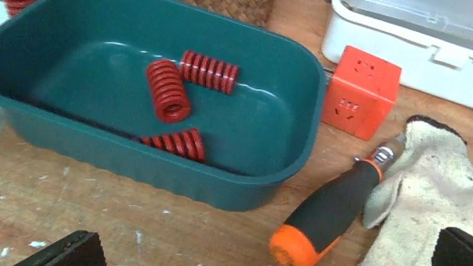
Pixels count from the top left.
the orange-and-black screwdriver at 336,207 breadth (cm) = 3.4
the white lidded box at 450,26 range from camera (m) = 0.355
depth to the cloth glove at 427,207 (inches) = 10.6
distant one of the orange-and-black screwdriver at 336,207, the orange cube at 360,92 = orange cube
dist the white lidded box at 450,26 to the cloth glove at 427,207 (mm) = 193
